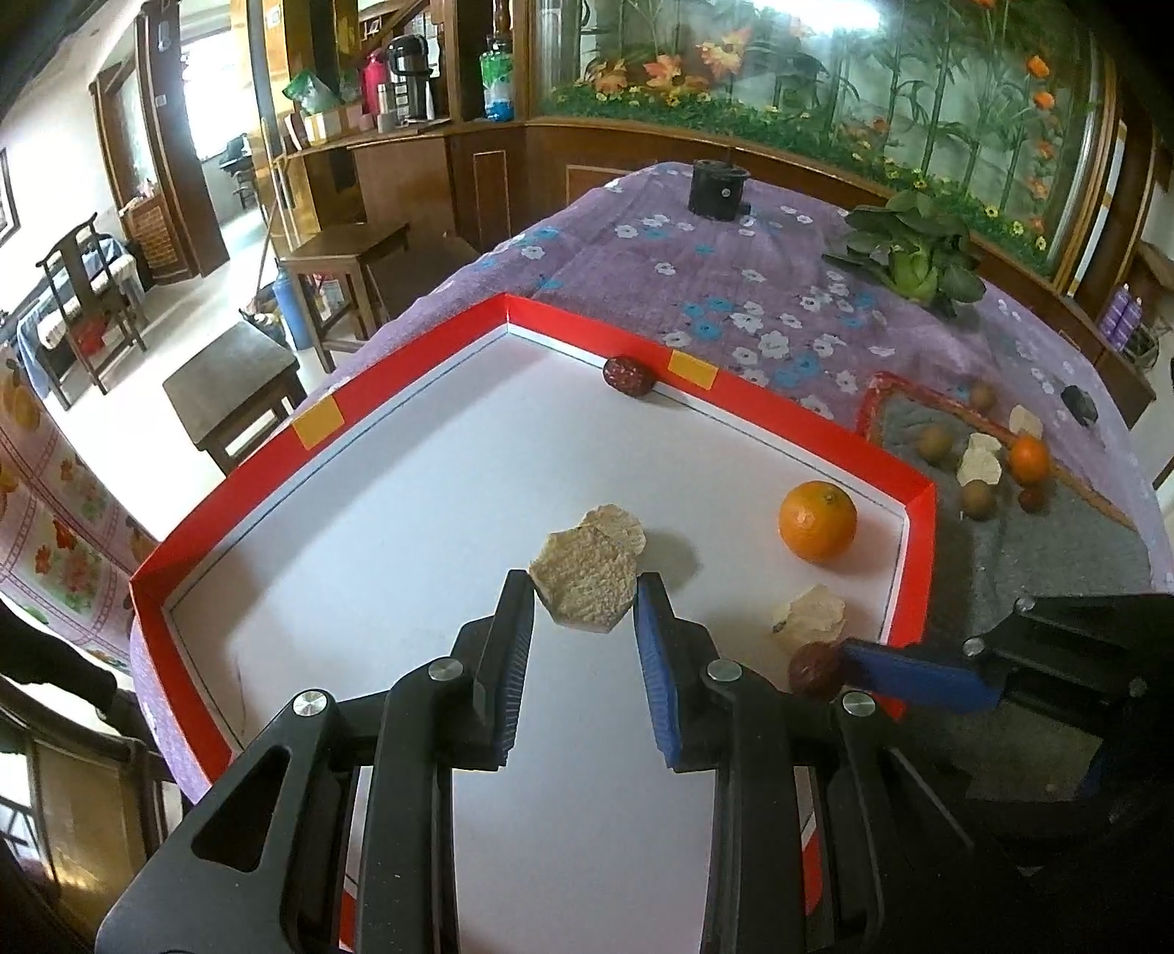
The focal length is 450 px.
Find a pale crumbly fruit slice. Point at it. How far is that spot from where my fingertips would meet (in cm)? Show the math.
Where the fingertips would meet: at (580, 597), depth: about 13.1 cm
Pale crumbly fruit slice: at (583, 583), depth: about 11.4 cm
Ahead = object depth - fingertip depth = 11.4 - 13.1 = -1.7 cm
Right of the fingertips: about 0.1 cm
Down from the fingertips: about -0.8 cm
Distance = sqrt(ahead^2 + right^2 + down^2) = sqrt((-1.7)^2 + 0.1^2 + (-0.8)^2) = 1.9 cm
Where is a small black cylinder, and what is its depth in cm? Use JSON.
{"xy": [715, 190], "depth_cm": 41.1}
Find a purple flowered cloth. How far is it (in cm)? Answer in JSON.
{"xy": [660, 264], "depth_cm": 34.8}
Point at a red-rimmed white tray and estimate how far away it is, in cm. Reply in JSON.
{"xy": [345, 418], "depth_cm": 20.4}
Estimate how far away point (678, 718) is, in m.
0.07
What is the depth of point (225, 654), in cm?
13.2
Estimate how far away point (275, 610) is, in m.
0.15
